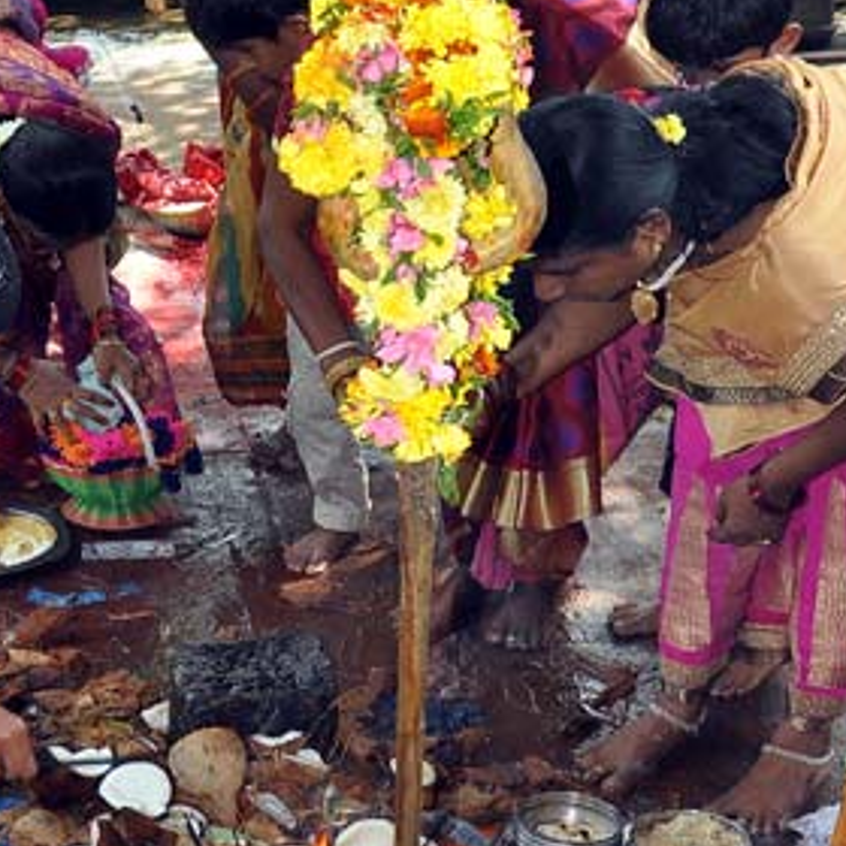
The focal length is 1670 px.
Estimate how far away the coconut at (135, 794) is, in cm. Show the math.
Edge pixels: (97, 791), (173, 791)
Actual span ≈ 16.4 cm
Span in the image = 173 − 97 = 76 px
Distance from the camera = focal length × actual span ÷ span in the image = 1670 × 16.4 ÷ 76 = 360.4 cm
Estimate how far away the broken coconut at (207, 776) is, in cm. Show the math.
Edge pixels: (223, 727), (223, 826)
Actual span ≈ 21.6 cm
Span in the image = 826 − 727 = 99 px
Distance from the camera = focal length × actual span ÷ span in the image = 1670 × 21.6 ÷ 99 = 364.4 cm
